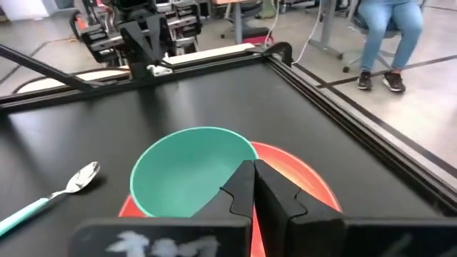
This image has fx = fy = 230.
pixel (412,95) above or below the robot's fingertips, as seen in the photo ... above
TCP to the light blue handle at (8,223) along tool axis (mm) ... 146
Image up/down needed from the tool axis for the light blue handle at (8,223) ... down
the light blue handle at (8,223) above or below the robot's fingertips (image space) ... below
